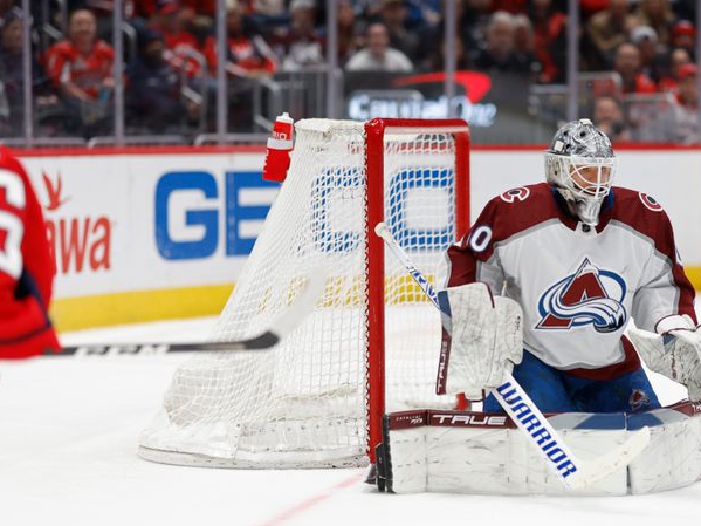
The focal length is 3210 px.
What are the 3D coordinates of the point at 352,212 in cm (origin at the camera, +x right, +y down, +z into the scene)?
(1, -14, 893)

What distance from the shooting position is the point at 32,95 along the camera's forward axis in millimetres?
14406

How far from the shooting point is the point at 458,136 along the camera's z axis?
29.5ft

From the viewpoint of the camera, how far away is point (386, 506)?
741cm

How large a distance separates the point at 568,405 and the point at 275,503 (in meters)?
0.85

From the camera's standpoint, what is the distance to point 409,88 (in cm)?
1752

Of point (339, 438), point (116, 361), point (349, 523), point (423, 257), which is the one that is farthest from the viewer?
point (116, 361)

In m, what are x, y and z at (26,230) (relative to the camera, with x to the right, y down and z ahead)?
(-0.48, -0.05, 4.78)

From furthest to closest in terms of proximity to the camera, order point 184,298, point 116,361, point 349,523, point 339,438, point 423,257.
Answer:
point 184,298, point 116,361, point 423,257, point 339,438, point 349,523

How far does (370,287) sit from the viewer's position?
8134 mm

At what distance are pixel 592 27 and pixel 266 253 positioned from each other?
11212 mm

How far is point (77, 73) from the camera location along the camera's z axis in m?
15.0

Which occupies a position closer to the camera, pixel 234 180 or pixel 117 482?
pixel 117 482

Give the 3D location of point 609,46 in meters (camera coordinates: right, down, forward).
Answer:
(1.57, -1.32, 19.55)

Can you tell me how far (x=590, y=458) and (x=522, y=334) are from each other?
448 mm

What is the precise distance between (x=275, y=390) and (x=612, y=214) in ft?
4.13

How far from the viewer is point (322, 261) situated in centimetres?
891

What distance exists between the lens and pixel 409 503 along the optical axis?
24.5ft

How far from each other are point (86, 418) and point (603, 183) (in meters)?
2.97

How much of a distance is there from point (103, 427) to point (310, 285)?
16.0ft

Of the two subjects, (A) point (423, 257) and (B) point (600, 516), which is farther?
(A) point (423, 257)

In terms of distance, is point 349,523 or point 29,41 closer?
point 349,523

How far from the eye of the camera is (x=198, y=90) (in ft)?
52.7
